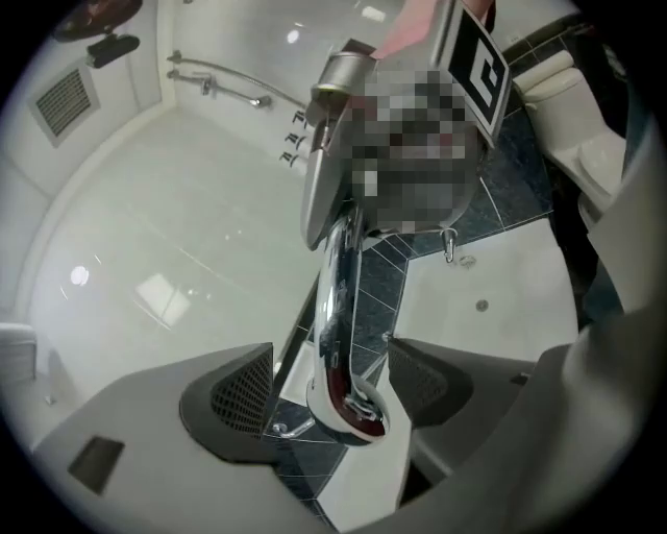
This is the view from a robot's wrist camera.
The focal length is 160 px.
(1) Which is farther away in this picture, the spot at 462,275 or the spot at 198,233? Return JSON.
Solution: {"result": "spot at 462,275"}
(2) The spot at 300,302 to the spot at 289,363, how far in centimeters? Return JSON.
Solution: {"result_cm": 22.3}
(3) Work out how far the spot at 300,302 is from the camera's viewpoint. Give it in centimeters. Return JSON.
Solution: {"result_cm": 56.8}
